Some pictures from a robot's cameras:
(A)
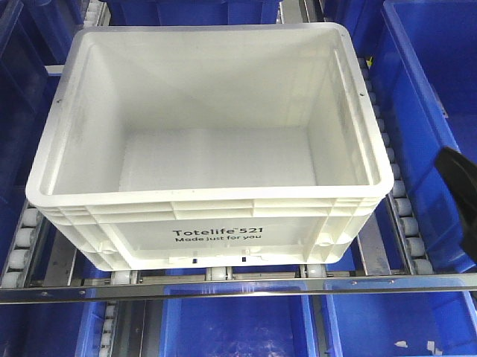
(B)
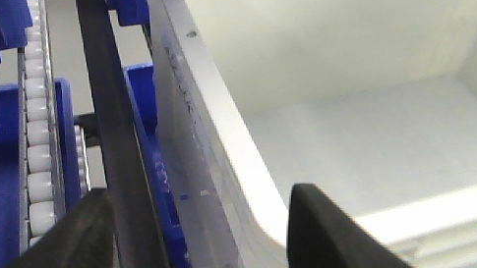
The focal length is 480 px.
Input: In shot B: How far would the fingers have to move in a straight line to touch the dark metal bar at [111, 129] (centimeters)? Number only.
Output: 38.7
